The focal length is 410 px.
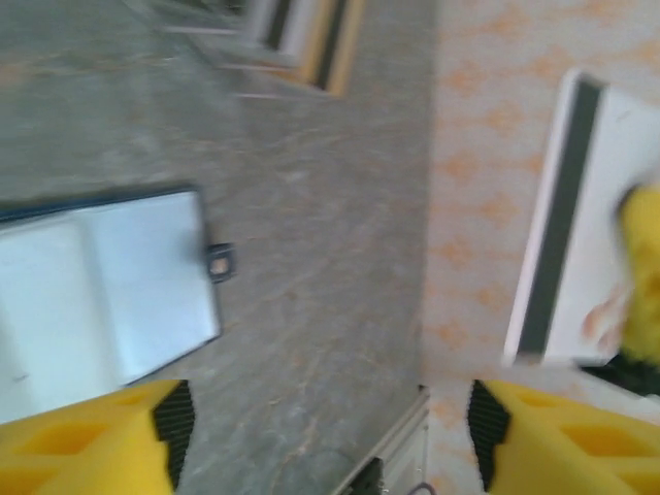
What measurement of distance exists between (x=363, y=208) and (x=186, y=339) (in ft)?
0.868

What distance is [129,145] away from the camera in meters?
0.216

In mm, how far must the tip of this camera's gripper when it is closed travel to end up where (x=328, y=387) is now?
343

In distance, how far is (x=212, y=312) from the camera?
26.6 cm

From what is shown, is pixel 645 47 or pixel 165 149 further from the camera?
pixel 645 47

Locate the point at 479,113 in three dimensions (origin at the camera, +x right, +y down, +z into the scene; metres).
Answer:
(0.247, -0.216, 0.649)

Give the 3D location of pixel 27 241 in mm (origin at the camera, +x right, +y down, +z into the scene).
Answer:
(-126, -3, 170)

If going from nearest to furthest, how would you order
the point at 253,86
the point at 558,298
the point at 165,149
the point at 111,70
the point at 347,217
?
the point at 558,298, the point at 111,70, the point at 165,149, the point at 253,86, the point at 347,217

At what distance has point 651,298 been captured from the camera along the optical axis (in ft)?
0.442

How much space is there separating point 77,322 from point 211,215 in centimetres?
10.6

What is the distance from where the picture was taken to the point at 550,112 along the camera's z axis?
596 millimetres

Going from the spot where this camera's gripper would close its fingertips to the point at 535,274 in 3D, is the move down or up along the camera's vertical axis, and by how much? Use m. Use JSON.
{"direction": "up", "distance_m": 0.027}

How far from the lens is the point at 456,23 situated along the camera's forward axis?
661 millimetres

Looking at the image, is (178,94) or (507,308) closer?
(178,94)

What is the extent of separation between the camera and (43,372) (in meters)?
0.179

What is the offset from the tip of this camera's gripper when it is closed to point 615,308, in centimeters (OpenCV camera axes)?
(9.9, -1.4, 4.5)

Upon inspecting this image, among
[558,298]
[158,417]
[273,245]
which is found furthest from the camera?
[273,245]

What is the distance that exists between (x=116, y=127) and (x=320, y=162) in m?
0.195

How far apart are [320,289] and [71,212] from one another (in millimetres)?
239

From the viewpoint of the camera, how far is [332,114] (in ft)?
1.260

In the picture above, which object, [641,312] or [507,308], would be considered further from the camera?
[507,308]

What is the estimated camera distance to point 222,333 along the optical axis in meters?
0.283

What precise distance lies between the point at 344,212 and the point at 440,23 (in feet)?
1.509

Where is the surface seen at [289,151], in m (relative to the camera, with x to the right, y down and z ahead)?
(-0.029, -0.080, 0.333)

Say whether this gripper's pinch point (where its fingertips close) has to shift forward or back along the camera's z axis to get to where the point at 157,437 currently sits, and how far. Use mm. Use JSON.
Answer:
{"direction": "back", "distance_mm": 17}

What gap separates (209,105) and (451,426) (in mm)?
659

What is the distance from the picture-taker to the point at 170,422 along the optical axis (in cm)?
8.3
